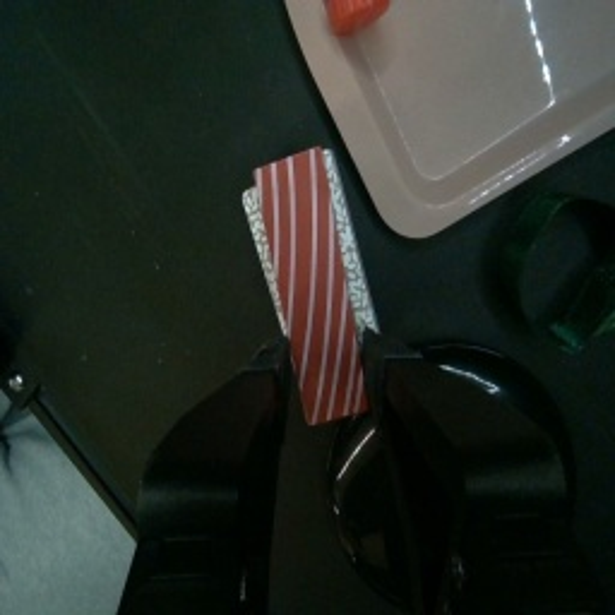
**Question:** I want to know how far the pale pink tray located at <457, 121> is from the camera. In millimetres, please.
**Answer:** 148 mm

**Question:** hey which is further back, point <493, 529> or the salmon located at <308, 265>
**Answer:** the salmon located at <308, 265>

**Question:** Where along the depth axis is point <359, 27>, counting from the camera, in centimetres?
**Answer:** 14.2 cm

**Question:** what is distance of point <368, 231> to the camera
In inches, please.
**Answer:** 6.5 in

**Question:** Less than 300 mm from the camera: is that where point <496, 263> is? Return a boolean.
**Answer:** true

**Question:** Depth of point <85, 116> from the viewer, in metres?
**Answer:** 0.176 m

